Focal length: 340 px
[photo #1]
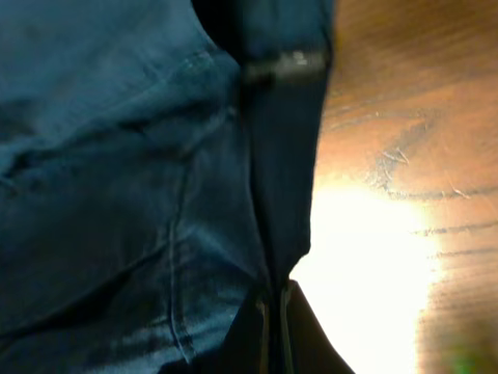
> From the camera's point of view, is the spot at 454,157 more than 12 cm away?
yes
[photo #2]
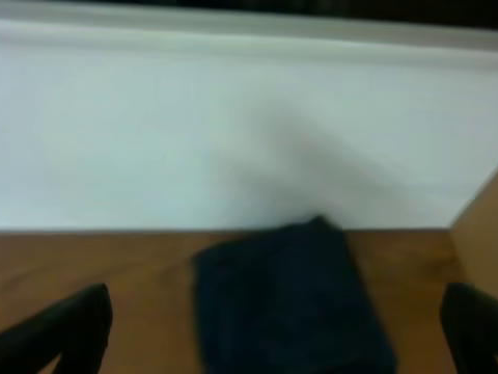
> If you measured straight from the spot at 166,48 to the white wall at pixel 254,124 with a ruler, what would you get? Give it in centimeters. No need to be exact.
Somewhere around 14 cm.
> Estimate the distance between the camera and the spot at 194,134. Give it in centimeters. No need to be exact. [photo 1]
25 cm, roughly.
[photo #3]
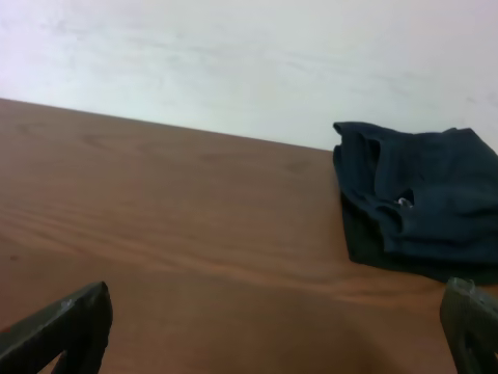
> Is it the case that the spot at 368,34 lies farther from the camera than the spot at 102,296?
yes
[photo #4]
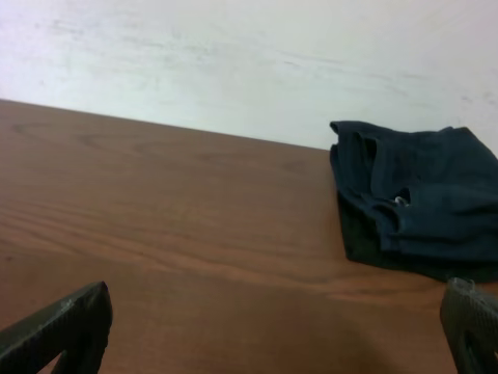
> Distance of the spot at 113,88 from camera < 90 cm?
yes
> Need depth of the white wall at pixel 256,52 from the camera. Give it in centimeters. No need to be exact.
About 55 cm.
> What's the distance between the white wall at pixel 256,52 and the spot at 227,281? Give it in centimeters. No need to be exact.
That's roughly 38 cm.
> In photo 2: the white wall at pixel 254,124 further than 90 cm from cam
no
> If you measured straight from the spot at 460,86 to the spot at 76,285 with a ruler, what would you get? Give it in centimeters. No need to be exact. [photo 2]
Estimated: 64 cm.
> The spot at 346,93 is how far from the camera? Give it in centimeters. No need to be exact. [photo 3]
Depth: 55 cm.
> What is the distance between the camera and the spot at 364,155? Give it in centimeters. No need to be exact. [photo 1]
Approximately 22 cm.
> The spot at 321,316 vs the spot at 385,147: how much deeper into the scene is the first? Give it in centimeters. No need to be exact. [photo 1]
I'd say 4 cm.
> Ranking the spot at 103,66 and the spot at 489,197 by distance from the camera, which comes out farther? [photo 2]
The spot at 489,197 lies farther out.
